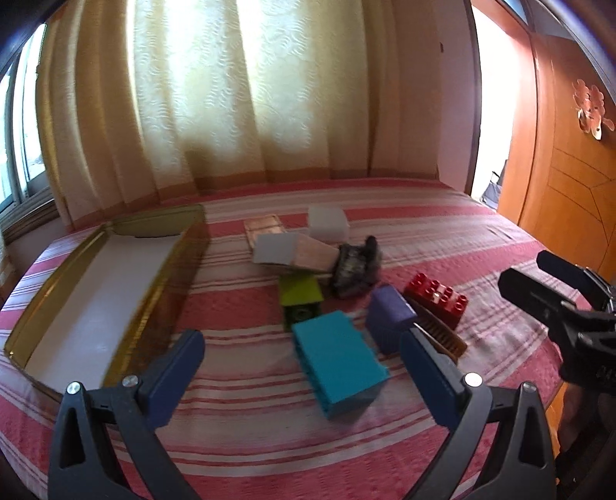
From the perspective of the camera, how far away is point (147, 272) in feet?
0.818

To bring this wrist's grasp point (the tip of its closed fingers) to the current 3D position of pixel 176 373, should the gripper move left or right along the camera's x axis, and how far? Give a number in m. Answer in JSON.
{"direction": "left", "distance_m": 0.049}

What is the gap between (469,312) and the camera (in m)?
0.192

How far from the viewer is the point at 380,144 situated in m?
0.512

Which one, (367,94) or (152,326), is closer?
(152,326)

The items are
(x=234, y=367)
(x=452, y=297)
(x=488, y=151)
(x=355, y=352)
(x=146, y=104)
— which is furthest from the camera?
(x=488, y=151)

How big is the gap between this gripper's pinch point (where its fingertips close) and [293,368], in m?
0.052

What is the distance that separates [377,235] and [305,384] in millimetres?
239

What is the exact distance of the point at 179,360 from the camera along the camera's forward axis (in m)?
0.080

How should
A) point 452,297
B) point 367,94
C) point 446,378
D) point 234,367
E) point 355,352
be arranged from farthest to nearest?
point 367,94 → point 452,297 → point 234,367 → point 355,352 → point 446,378

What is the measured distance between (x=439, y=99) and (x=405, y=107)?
128mm

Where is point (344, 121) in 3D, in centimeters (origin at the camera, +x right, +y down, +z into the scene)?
(10.1, -33.1, 47.1)

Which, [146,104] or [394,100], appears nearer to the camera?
[146,104]

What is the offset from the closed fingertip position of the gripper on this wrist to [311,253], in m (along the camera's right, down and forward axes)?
(0.009, -0.043, 0.060)

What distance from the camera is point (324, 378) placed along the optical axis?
12.3cm

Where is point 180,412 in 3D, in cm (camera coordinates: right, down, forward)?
(-8.4, 10.4, 12.4)

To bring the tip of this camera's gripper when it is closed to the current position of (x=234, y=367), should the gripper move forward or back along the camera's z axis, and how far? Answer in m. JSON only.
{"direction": "forward", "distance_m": 0.029}

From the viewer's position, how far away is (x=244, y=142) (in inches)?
17.23

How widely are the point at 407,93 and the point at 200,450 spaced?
715 millimetres

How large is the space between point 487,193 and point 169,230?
435.1 centimetres

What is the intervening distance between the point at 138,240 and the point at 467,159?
3.340 ft

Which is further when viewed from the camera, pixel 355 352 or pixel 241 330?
pixel 241 330

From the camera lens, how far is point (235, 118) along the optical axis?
397mm

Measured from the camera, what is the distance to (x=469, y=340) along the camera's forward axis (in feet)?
0.541

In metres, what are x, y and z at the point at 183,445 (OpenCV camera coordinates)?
(-0.076, 0.118, 0.103)

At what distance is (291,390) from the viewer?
0.145 m

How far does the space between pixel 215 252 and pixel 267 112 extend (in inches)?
13.59
